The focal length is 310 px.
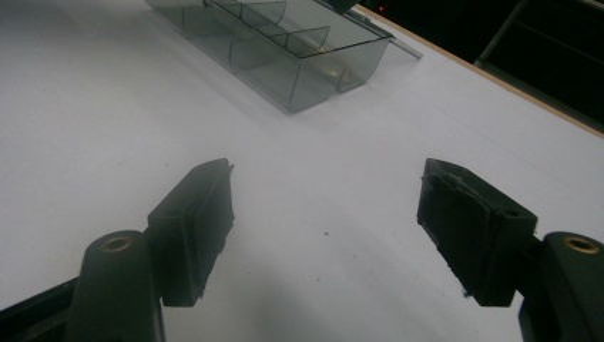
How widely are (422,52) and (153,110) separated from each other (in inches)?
13.46

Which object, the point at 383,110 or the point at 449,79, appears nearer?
the point at 383,110

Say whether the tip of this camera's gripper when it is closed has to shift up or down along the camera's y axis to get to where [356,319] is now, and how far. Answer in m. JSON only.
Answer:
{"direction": "down", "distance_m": 0.056}

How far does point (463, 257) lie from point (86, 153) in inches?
6.60

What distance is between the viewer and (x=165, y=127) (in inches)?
7.04

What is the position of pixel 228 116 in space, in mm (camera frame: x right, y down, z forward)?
(-47, -36, 201)

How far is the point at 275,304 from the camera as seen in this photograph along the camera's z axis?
125 millimetres

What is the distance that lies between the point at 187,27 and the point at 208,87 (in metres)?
0.071

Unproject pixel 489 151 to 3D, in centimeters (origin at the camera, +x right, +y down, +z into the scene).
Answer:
(15.7, -1.6, 25.7)

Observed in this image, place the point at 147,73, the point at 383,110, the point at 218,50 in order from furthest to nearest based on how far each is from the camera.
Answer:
1. the point at 383,110
2. the point at 218,50
3. the point at 147,73

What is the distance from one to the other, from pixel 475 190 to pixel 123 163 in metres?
0.153

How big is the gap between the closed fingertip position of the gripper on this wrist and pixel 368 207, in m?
0.071

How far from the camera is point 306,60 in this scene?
0.622 ft

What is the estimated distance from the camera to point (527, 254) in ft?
0.217

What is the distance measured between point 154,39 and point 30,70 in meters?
0.088

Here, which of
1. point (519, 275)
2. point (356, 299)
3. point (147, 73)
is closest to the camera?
point (519, 275)

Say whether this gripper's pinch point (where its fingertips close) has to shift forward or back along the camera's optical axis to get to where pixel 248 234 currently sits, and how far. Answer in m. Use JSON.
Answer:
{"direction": "forward", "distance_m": 0.032}

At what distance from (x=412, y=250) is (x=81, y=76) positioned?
22.1 centimetres

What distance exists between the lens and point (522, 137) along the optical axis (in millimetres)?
294

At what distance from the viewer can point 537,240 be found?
0.067 meters

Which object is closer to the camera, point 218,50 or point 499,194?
point 499,194

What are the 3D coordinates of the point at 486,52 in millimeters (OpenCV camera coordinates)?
(862, -554, 1432)

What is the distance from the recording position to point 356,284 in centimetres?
14.0

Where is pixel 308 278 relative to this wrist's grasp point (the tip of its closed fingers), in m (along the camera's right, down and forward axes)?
(-0.006, 0.041, 0.024)

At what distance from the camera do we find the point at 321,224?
15.9cm

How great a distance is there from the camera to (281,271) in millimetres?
135

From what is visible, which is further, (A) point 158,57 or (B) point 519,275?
(A) point 158,57
